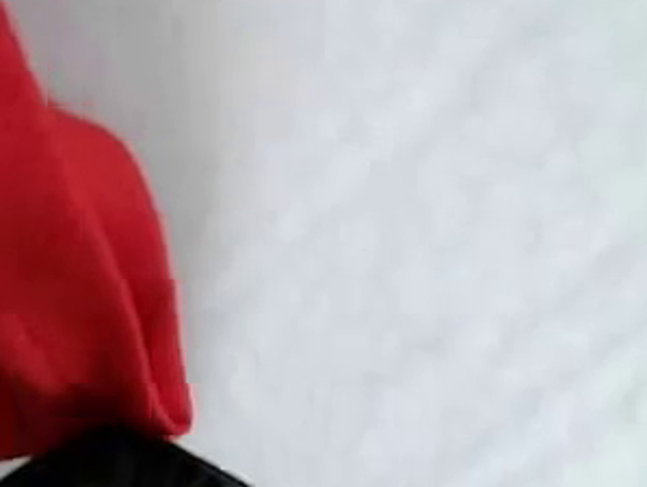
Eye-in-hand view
**Say the depth of point [221, 89]. I need it in cm. Digits only.**
16.1

**Report the depth value at point [301, 366]. I need it in cm. Digits only.**
18.8

**i need the depth for point [440, 334]
I need it in cm. Digits only.**
19.5

